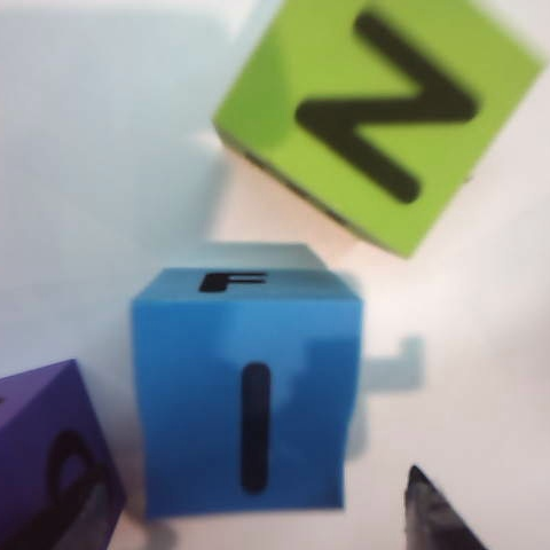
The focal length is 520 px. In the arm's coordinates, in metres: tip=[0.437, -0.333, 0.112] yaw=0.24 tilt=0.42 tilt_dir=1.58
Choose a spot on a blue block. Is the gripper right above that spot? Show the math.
Blue block: pixel (248, 354)
Spot straight below the gripper: (256, 434)
Offset right in the image ≈ -0.002 m
Offset up in the image ≈ 0.019 m
Image right, in the arm's axes = (cos(yaw), sin(yaw)) = (cos(0.24), sin(0.24)) = (0.971, 0.238)
Image up, in the arm's axes = (-sin(yaw), cos(yaw)) = (-0.238, 0.971)
Move = offset right × image right + offset up × image up = -0.002 × (0.971, 0.238) + 0.019 × (-0.238, 0.971) = (-0.006, 0.018) m
New position = tip + move = (0.437, -0.333) + (-0.006, 0.018) = (0.431, -0.315) m
Distance to move = √((-0.006)² + 0.018²) = 0.019 m
Lined up (within 0.02 m)? 0.019 < 0.02, so yes
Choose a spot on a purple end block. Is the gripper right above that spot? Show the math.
Purple end block: pixel (26, 480)
Spot straight below the gripper: (256, 434)
Offset right in the image ≈ -0.051 m
Offset up in the image ≈ -0.011 m
Image right, in the arm's axes = (cos(yaw), sin(yaw)) = (cos(0.24), sin(0.24)) = (0.971, 0.238)
Image up, in the arm's axes = (-sin(yaw), cos(yaw)) = (-0.238, 0.971)
Move = offset right × image right + offset up × image up = -0.051 × (0.971, 0.238) + (-0.011) × (-0.238, 0.971) = (-0.047, -0.023) m
New position = tip + move = (0.437, -0.333) + (-0.047, -0.023) = (0.390, -0.356) m
Distance to move = √((-0.047)² + (-0.023)²) = 0.052 m
Lined up (within 0.02 m)? 0.052 ≥ 0.02, so no
